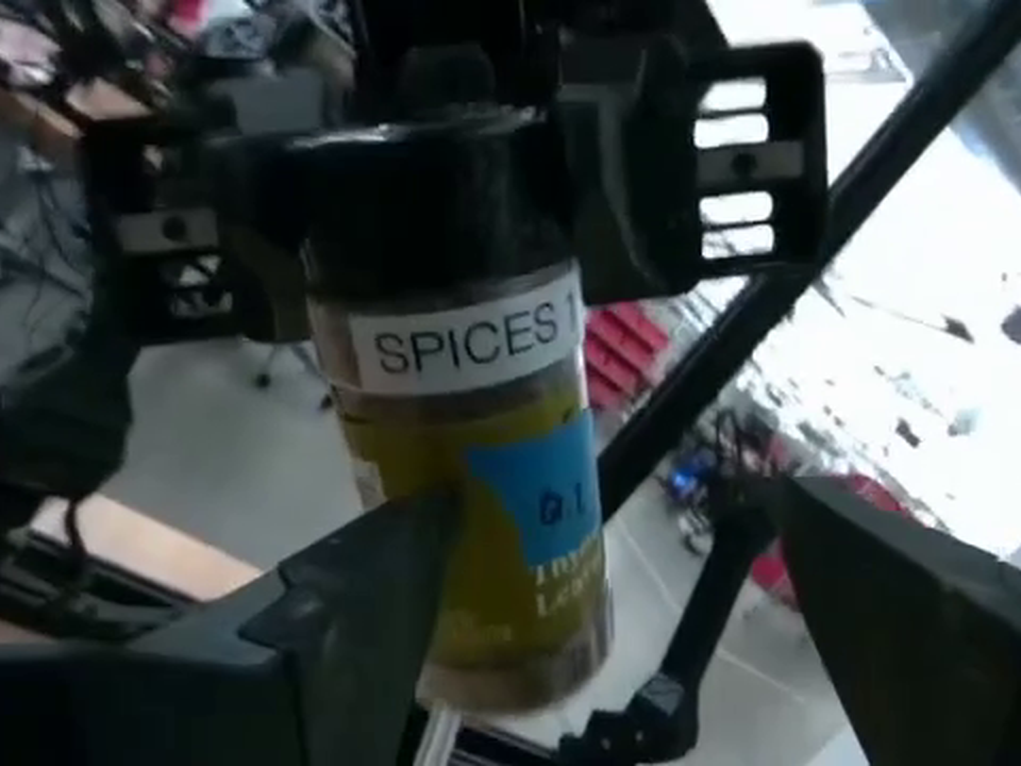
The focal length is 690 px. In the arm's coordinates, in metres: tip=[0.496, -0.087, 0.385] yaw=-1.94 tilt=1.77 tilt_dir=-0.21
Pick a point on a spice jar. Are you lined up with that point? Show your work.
Spice jar: pixel (479, 494)
Where the gripper would land, going straight down: (546, 596)
Error right in the image ≈ -0.019 m
Error up in the image ≈ -0.002 m
Image right, in the arm's axes = (cos(yaw), sin(yaw)) = (cos(-1.94), sin(-1.94)) = (-0.361, -0.933)
Image up, in the arm's axes = (-sin(yaw), cos(yaw)) = (0.933, -0.361)
Move = error right × image right + error up × image up = -0.019 × (-0.361, -0.933) + (-0.002) × (0.933, -0.361) = (0.005, 0.018) m
Target = tip + move = (0.496, -0.087) + (0.005, 0.018) = (0.501, -0.069) m
Distance to move = √(0.005² + 0.018²) = 0.019 m
Lined up (within 0.02 m)? 0.019 < 0.02, so yes
